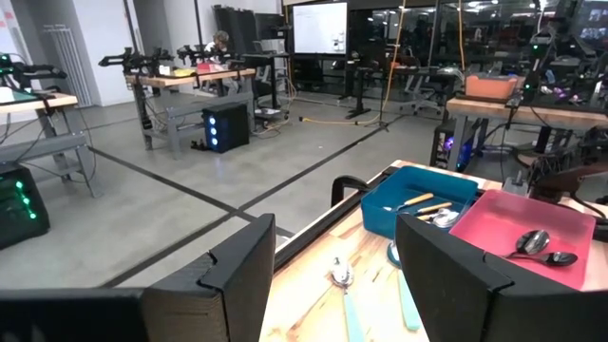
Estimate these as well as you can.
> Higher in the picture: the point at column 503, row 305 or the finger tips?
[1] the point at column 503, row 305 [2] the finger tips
2
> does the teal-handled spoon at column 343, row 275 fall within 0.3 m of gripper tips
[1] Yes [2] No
2
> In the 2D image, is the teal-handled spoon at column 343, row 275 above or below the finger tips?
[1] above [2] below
2
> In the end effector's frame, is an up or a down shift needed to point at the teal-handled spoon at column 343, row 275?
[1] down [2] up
1
